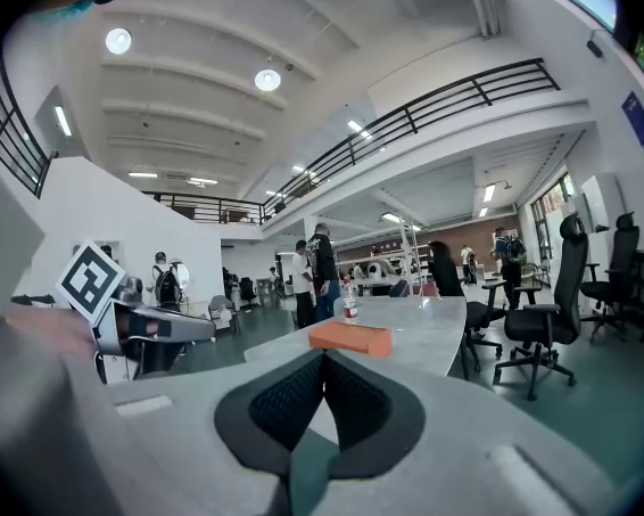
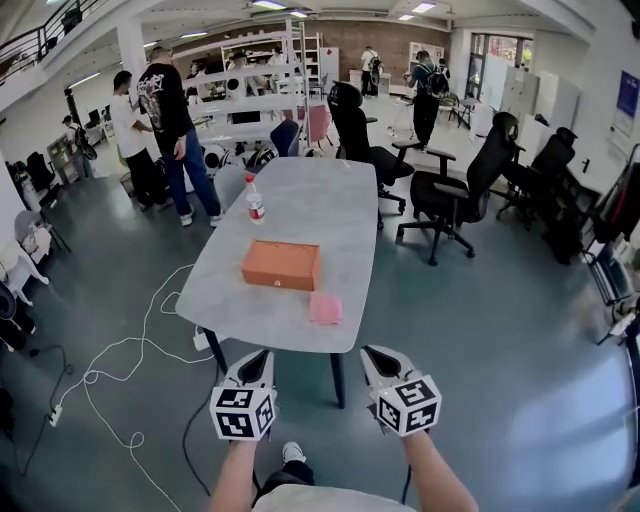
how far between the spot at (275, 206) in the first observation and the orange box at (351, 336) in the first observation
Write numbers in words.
Five hundred thirty-one centimetres
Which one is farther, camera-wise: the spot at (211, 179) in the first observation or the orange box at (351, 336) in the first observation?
The spot at (211, 179) in the first observation
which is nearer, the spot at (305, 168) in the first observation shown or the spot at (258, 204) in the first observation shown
The spot at (305, 168) in the first observation shown
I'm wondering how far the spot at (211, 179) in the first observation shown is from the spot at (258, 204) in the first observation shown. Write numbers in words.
One hundred ninety-five centimetres
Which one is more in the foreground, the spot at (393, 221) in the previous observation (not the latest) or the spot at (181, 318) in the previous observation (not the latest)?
The spot at (181, 318) in the previous observation (not the latest)
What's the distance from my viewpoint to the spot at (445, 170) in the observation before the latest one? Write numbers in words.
Two hundred sixty-five centimetres
